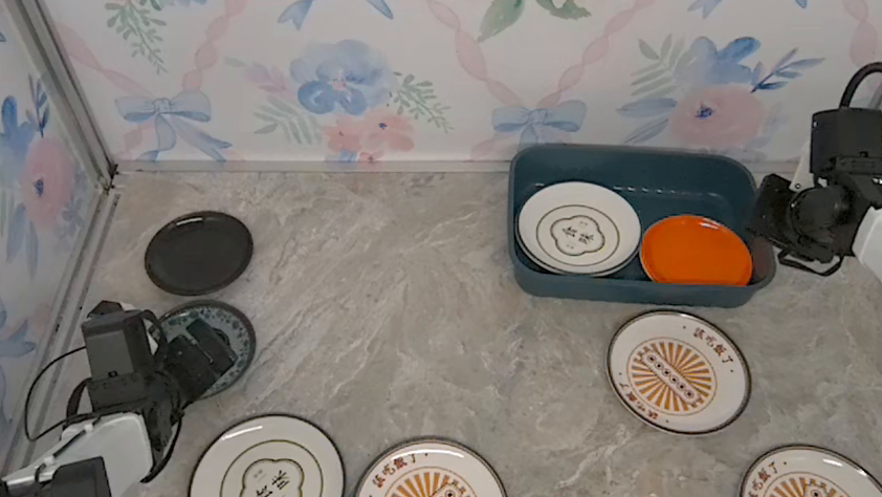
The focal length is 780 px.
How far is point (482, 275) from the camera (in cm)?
109.9
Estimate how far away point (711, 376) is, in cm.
99.6
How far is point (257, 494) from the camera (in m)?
0.894
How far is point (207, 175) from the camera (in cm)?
122.1
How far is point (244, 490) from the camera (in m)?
0.898
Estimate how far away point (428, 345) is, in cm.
102.7
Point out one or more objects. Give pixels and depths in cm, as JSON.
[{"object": "black round plate", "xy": [202, 251], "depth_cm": 111.4}, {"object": "teal plastic bin", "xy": [656, 179], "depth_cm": 116.1}]
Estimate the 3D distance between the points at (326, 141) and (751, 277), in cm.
65.9
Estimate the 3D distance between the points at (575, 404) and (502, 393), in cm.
9.2
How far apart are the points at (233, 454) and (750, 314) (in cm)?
69.9
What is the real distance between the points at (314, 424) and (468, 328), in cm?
24.1
